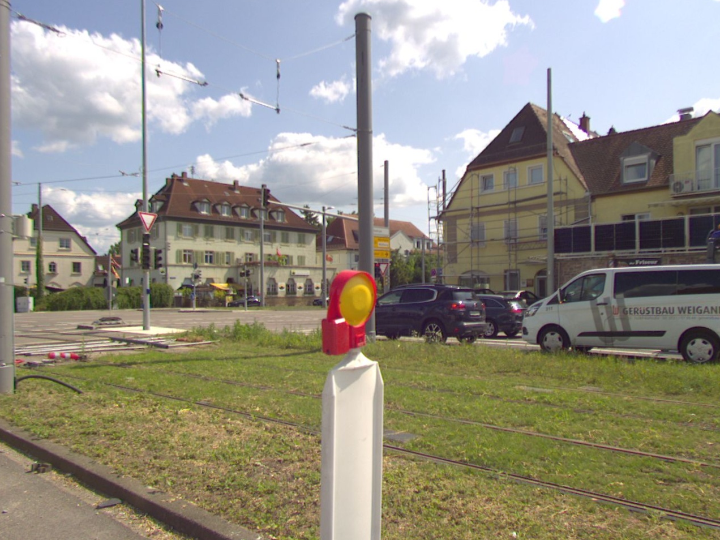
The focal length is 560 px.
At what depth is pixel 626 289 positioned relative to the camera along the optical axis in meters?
11.8

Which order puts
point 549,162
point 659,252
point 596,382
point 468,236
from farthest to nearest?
1. point 468,236
2. point 549,162
3. point 659,252
4. point 596,382

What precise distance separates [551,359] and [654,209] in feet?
65.9

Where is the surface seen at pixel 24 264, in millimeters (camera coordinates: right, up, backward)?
(-41998, 691, -70996)

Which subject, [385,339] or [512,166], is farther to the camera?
[512,166]

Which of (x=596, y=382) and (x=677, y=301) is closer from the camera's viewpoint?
(x=596, y=382)

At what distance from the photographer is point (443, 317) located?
48.9ft

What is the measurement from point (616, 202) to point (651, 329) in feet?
64.0

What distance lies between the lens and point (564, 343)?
12.6 metres

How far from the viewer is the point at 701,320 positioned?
427 inches

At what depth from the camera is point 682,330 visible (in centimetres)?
1105

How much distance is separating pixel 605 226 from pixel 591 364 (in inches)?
602

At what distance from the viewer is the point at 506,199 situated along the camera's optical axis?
1318 inches

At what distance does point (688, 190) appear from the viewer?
2562cm

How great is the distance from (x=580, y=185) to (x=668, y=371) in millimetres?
22600

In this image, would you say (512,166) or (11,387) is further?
(512,166)

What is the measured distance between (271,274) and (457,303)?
2201 inches

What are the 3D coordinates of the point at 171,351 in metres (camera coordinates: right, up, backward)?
(-5.00, -2.11, -14.98)

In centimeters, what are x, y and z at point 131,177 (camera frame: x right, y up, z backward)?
(-839, 330, -2084)

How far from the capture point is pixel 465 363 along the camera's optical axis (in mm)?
11300

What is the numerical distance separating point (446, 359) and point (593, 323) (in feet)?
11.0

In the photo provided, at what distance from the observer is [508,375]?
1022cm

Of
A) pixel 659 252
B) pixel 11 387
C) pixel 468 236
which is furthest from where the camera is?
pixel 468 236
